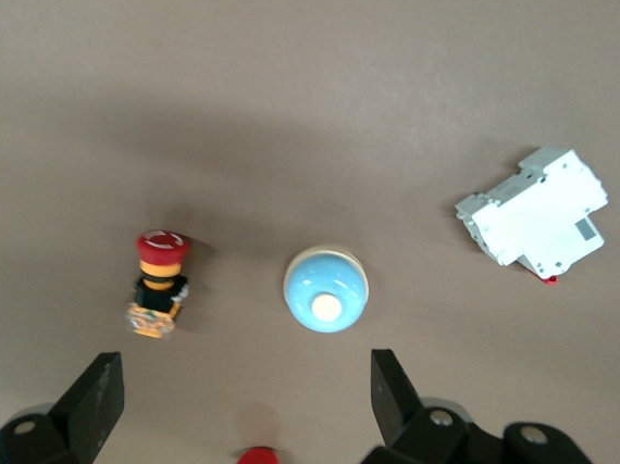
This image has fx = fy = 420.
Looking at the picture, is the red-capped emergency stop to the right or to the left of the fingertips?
left

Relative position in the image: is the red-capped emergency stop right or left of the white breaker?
left

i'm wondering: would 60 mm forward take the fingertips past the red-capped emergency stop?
no

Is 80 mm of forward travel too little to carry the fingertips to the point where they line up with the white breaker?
yes

